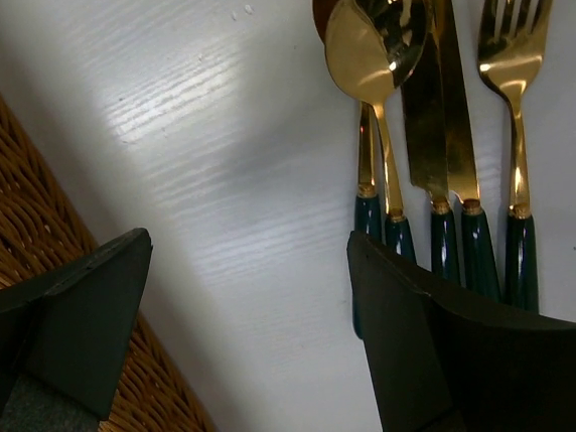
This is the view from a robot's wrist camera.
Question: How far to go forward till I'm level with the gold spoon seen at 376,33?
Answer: 4.1 cm.

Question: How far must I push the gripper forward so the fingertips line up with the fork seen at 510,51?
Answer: 5.3 cm.

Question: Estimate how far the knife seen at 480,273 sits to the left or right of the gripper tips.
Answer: 10.5 cm right.

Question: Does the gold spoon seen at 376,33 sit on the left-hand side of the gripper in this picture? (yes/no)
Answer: No.

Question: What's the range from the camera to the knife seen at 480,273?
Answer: 17.9 cm.

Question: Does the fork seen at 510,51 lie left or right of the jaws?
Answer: Right.

